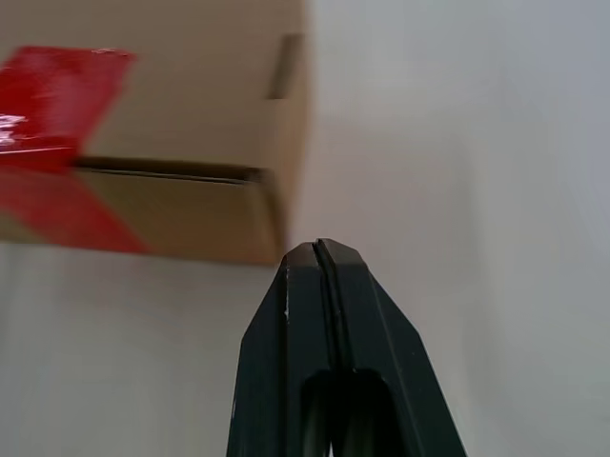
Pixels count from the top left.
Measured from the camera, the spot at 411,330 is 6.4 centimeters away.
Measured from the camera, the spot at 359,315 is 6.2 centimeters away.
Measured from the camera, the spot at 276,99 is 10.6 centimeters away.
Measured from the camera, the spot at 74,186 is 10.6 centimeters away.
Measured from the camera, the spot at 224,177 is 9.6 centimeters away.
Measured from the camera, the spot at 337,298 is 6.5 centimeters away.
